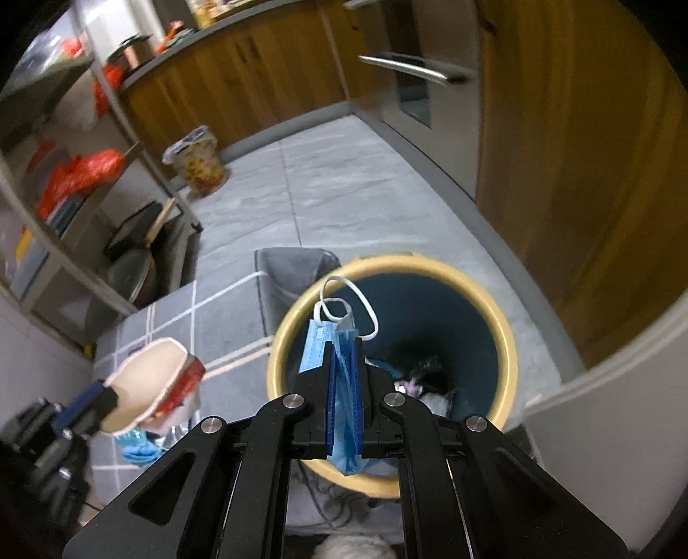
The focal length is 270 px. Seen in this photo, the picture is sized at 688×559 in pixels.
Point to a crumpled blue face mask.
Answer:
[320,344]

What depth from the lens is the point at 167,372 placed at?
0.13 metres

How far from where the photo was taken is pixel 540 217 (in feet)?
1.11

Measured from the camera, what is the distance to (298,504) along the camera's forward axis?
0.20 meters

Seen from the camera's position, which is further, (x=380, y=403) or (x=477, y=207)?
(x=477, y=207)

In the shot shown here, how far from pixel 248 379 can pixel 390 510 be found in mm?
291

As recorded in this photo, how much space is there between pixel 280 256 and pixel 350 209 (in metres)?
0.41

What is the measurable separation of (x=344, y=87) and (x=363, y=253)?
1.07 meters

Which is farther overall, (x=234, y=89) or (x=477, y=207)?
(x=234, y=89)

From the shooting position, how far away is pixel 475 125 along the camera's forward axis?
0.40 meters

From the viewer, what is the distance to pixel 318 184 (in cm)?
91.8

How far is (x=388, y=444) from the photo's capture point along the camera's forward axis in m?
0.07

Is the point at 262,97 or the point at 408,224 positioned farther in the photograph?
the point at 262,97

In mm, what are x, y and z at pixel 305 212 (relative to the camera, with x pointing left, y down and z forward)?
(127, -237, 840)

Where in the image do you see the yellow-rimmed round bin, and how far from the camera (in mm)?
(275, 344), 284 mm

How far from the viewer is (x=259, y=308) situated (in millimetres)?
359

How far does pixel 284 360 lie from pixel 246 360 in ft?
0.24

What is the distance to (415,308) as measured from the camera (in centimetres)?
35.8

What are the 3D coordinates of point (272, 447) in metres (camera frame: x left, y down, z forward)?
(0.019, 0.043, 0.058)
